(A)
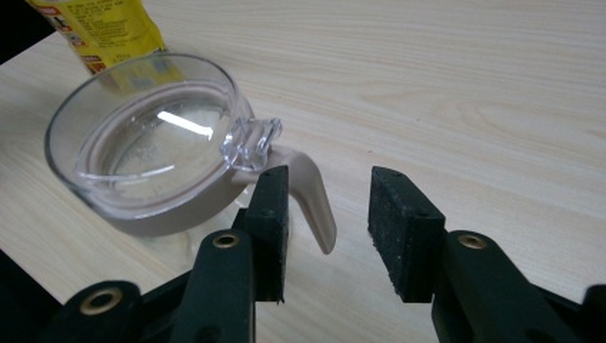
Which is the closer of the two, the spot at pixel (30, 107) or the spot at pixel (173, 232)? The spot at pixel (173, 232).
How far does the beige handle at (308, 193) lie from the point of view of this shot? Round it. 4 inches.
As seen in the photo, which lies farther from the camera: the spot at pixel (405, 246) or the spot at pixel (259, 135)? The spot at pixel (259, 135).
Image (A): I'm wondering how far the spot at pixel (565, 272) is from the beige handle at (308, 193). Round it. 6 inches.
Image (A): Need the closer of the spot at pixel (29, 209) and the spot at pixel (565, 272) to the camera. The spot at pixel (565, 272).
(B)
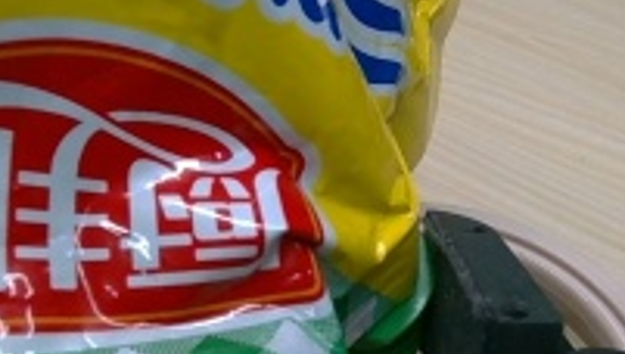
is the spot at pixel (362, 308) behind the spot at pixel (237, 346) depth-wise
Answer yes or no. Yes.
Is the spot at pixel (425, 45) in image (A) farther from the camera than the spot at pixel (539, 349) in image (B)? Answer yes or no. Yes.
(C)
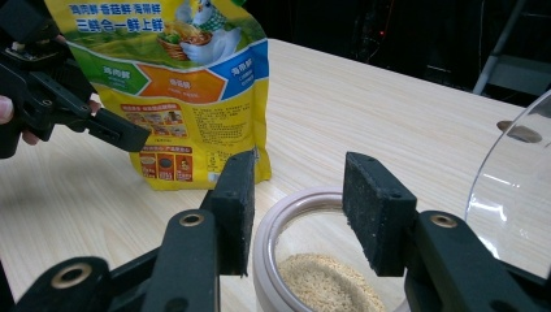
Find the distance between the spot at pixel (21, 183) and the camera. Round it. 11 inches.
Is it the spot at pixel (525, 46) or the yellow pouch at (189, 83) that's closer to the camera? The yellow pouch at (189, 83).
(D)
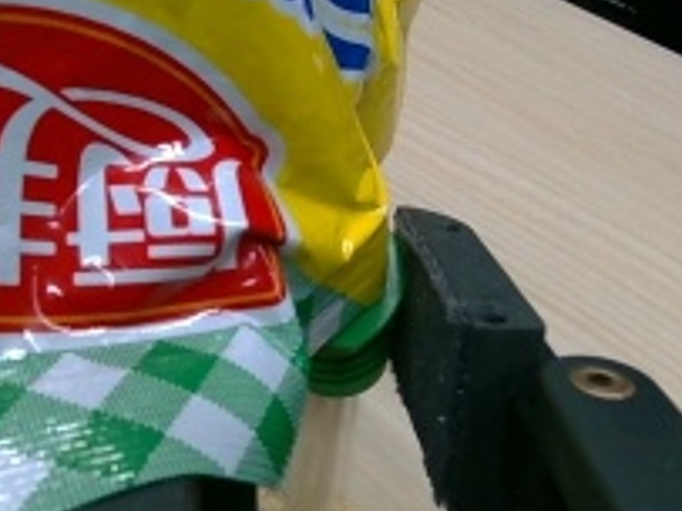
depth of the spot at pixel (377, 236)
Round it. 3 inches.
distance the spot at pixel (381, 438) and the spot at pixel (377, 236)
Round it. 6 inches.
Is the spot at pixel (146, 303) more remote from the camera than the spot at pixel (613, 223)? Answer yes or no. No.
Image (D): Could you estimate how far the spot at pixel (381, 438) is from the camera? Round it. 9 inches.
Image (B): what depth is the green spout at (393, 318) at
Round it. 4 inches.
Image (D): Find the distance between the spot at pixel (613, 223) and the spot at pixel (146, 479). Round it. 13 inches.
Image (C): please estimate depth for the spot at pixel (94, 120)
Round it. 9 inches.
